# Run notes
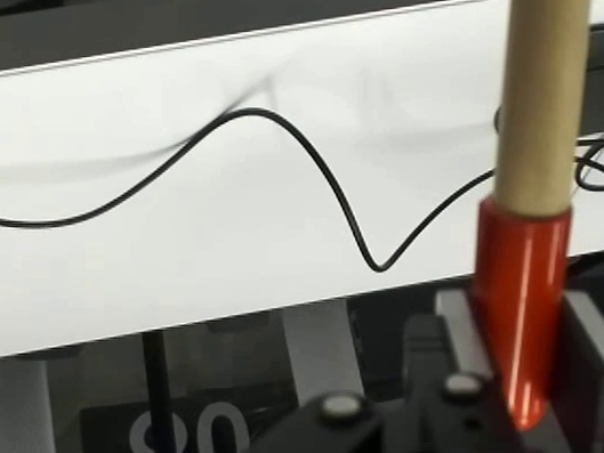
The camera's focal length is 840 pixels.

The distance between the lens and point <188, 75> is 58.6cm.
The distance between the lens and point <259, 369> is 498.5cm.
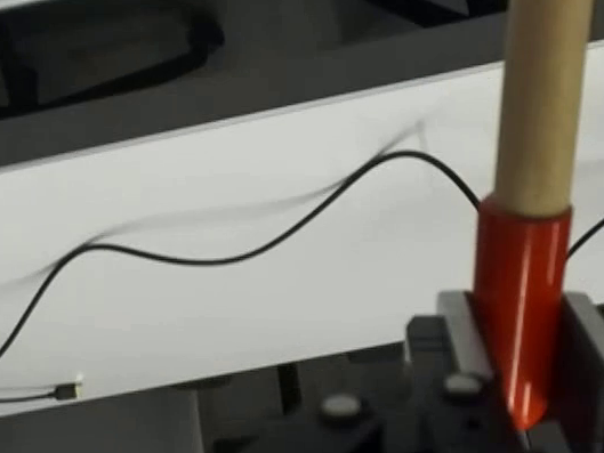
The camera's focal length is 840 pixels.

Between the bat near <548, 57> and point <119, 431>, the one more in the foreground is the bat near <548, 57>.
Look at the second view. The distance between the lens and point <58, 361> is 108.1cm.
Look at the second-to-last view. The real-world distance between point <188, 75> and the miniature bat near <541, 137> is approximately 46.2cm.
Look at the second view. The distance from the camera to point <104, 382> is 120.3cm.
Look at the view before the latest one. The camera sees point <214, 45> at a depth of 55.4cm.
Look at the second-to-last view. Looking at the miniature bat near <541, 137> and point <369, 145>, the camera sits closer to the miniature bat near <541, 137>.
